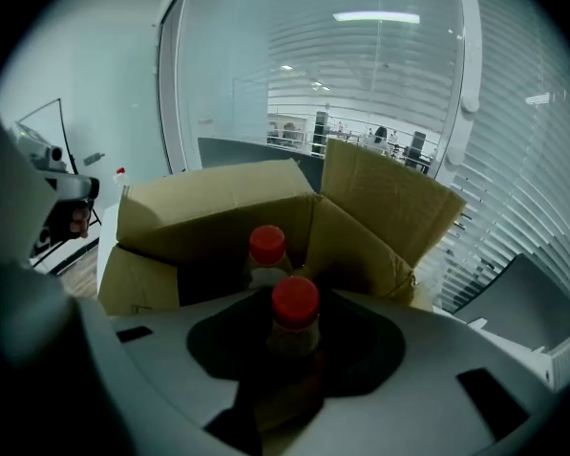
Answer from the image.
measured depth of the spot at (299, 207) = 24.0 centimeters
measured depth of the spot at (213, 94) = 45.1 centimeters
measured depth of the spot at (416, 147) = 18.9 centimeters
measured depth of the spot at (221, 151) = 49.1 centimeters
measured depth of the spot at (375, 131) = 22.6 centimeters
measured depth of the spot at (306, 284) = 9.4 centimeters
